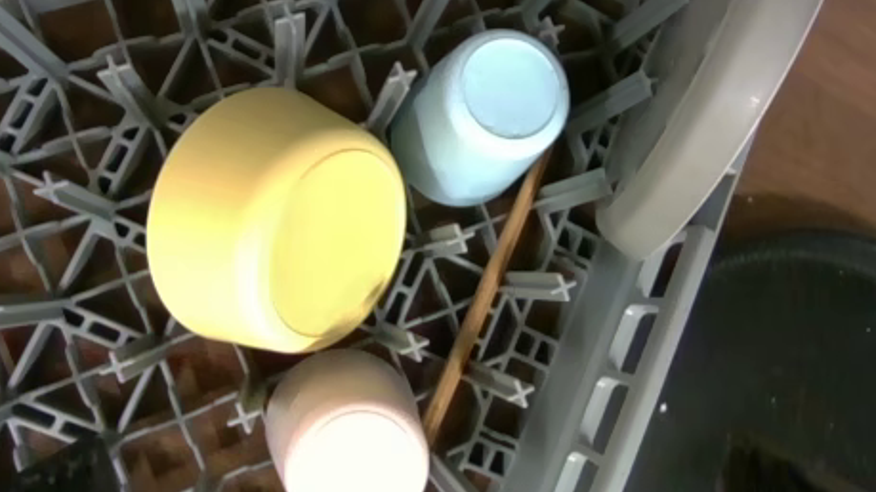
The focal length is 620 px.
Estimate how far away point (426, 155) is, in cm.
29.3
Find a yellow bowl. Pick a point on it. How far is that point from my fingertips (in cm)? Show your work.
Where the fingertips would meet: at (417, 468), depth ≈ 9.5 cm
Yellow bowl: at (275, 225), depth ≈ 22.6 cm
Ahead = object depth - fingertip depth = 22.6 - 9.5 = 13.1 cm
Right of the fingertips ≈ -5.3 cm
Down from the fingertips ≈ -4.2 cm
Distance = √(ahead² + right² + down²) = √(13.1² + (-5.3)² + (-4.2)²) = 14.7 cm
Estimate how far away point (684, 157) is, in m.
0.22
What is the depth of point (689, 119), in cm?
21.7
